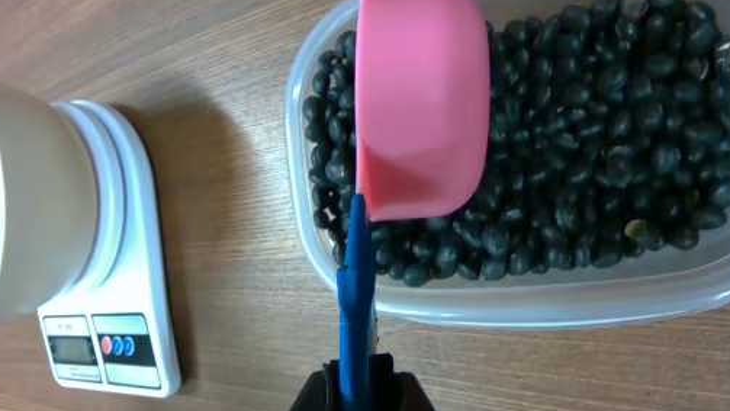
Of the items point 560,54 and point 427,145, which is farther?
point 560,54

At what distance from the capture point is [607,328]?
0.194 meters

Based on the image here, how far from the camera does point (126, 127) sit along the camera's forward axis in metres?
0.331

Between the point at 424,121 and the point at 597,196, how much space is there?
3.04 inches

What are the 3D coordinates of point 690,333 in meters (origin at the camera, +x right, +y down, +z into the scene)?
(0.127, 0.050, 0.179)

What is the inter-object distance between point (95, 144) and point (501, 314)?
285 mm

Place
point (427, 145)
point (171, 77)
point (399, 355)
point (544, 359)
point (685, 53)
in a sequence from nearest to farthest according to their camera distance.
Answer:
point (427, 145) < point (685, 53) < point (544, 359) < point (399, 355) < point (171, 77)

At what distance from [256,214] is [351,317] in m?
0.219

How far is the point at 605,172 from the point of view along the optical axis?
0.161m

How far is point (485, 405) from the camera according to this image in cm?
22.1

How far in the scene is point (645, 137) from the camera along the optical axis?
15.9cm

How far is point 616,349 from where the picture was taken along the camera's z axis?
0.192m

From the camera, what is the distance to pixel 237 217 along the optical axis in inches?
11.81

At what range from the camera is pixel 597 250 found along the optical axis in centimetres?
15.5

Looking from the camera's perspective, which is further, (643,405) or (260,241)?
(260,241)

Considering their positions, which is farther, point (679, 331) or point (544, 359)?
point (544, 359)

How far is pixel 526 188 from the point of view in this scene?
0.557 feet

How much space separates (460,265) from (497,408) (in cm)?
9.5

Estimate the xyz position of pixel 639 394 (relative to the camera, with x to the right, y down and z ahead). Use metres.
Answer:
(0.113, 0.077, 0.188)

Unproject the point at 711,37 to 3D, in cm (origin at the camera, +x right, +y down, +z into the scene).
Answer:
(10.9, -5.3, 14.7)

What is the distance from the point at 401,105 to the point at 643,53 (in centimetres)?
9.9

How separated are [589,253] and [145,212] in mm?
277

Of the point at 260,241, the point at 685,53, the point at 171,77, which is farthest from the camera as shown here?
the point at 171,77
